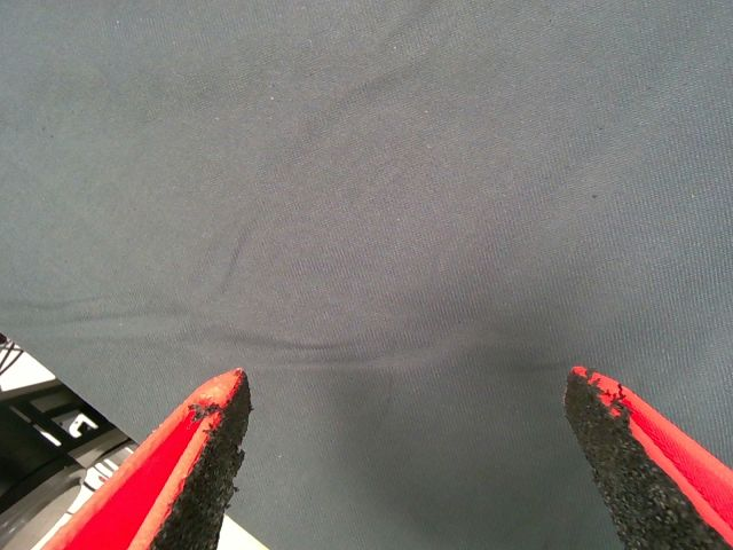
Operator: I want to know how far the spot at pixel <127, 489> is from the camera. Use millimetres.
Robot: 62 millimeters
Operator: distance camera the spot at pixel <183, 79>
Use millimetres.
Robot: 159 millimeters
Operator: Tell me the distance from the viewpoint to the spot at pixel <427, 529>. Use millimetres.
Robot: 174 millimeters
